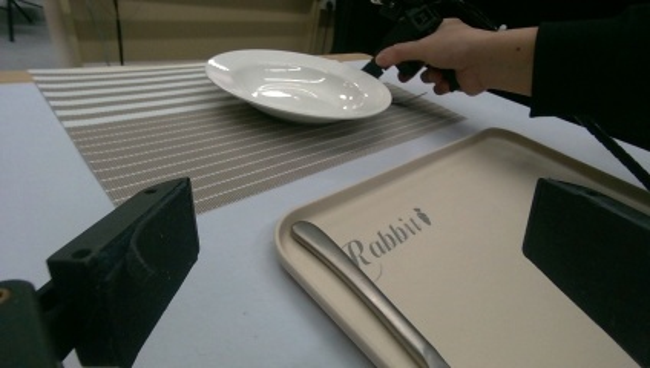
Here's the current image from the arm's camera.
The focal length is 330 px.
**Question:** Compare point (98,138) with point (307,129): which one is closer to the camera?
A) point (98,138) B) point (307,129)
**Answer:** A

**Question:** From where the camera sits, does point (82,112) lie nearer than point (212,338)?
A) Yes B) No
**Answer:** B

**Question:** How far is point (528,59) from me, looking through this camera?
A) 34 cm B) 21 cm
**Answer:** A

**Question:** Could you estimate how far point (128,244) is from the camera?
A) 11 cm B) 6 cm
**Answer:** B

